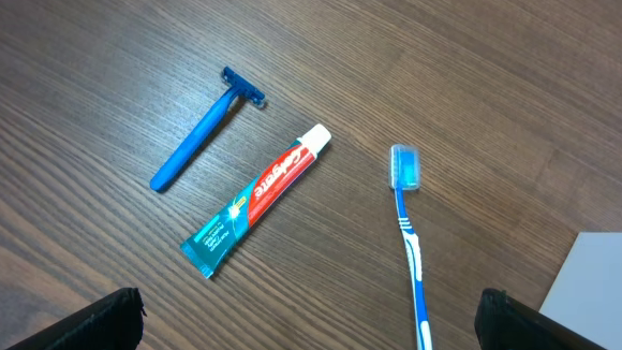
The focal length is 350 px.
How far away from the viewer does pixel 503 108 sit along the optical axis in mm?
314

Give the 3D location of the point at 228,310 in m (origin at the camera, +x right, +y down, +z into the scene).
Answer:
(-0.063, 0.104, 0.264)

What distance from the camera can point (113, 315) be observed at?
8.1 cm

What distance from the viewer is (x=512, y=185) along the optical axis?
0.991 feet

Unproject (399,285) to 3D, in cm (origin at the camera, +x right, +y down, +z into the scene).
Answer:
(7.1, 8.9, 27.9)

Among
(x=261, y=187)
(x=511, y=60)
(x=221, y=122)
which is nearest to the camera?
(x=261, y=187)

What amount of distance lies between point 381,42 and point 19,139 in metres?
0.308

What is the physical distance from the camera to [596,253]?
10.58 inches

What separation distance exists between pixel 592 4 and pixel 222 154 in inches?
15.10

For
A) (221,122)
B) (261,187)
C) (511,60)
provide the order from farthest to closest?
(511,60) → (221,122) → (261,187)

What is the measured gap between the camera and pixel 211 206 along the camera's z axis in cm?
27.6

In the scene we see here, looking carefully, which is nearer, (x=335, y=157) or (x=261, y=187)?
(x=261, y=187)

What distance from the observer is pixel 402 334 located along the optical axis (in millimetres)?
273

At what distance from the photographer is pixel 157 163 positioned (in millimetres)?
278

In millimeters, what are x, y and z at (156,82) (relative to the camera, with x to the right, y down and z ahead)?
(-128, -77, 289)

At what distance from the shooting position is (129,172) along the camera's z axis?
27.5 cm

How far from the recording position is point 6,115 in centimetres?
27.3

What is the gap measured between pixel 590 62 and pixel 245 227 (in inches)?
13.97

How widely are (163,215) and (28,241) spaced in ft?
0.330

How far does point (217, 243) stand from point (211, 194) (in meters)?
0.040

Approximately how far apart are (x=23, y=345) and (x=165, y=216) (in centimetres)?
21.8

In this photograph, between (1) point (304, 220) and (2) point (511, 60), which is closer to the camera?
(1) point (304, 220)

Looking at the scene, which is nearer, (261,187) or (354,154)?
(261,187)
